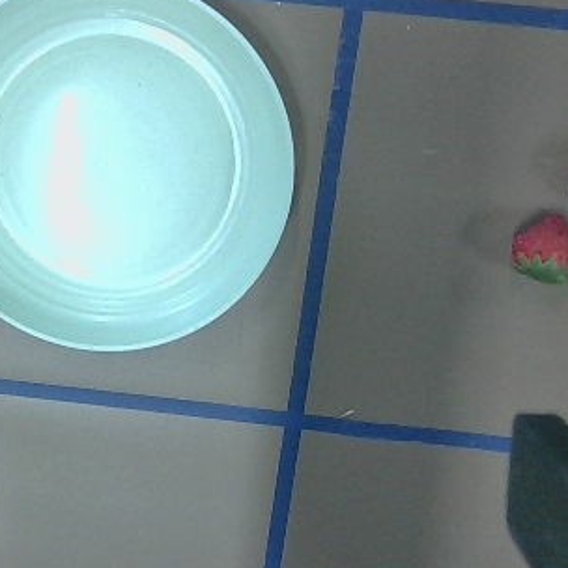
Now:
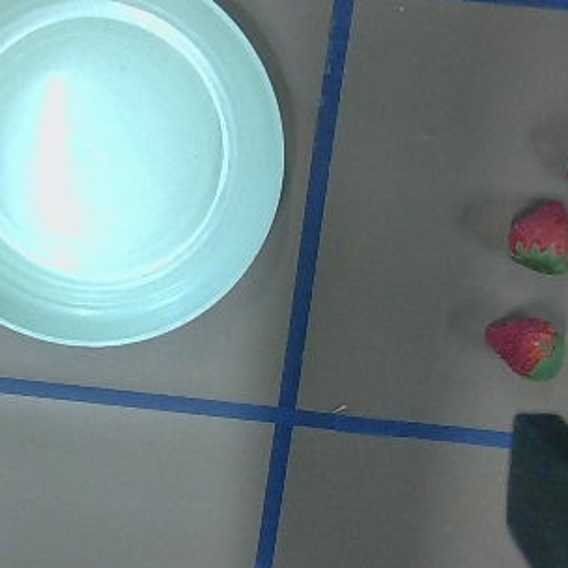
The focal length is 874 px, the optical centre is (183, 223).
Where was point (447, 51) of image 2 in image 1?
[452, 68]
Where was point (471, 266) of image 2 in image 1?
[475, 276]
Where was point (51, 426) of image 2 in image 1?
[66, 429]
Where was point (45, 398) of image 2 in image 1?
[61, 402]
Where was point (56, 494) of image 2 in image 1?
[71, 495]
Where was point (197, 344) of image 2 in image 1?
[208, 350]
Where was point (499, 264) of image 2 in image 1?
[502, 274]
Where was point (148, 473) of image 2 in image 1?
[160, 476]
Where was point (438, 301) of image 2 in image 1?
[442, 310]
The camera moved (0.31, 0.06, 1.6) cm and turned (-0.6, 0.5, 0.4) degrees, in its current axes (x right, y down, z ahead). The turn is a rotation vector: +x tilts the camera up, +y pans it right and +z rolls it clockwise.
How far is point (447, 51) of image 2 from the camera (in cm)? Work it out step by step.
Same point in image 1: (452, 68)
Lens distortion: small
Without the rotation = (452, 68) rotated by (0.6, -0.5, -0.4) degrees = (443, 57)
Disparity in y = 57 - 51 = 6 px, too small to triangulate
Estimated depth: about 43.1 cm
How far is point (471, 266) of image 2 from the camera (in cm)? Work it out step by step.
Same point in image 1: (475, 276)
Lens distortion: small
Without the rotation = (475, 276) rotated by (0.6, -0.5, -0.4) degrees = (467, 265)
Disparity in x = 467 - 471 = -4 px, too small to triangulate
Estimated depth: about 46.0 cm
